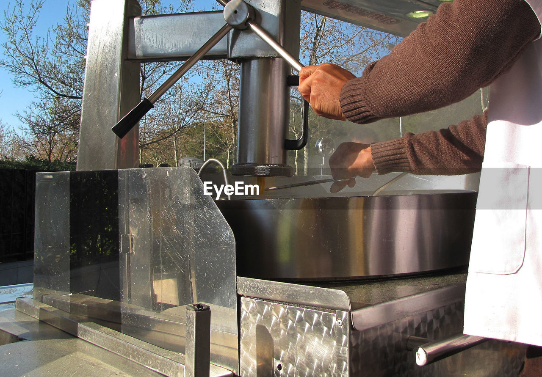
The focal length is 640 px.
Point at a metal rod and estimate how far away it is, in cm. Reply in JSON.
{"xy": [189, 63], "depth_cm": 177.4}
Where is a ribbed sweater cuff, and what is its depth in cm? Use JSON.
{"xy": [355, 103], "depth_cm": 138.6}
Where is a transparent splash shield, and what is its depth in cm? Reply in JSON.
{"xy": [137, 253], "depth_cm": 166.4}
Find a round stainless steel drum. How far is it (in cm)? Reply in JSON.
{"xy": [351, 234], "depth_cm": 152.3}
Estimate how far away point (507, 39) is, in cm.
123.5
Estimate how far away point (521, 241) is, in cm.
130.5
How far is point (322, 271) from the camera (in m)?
1.53
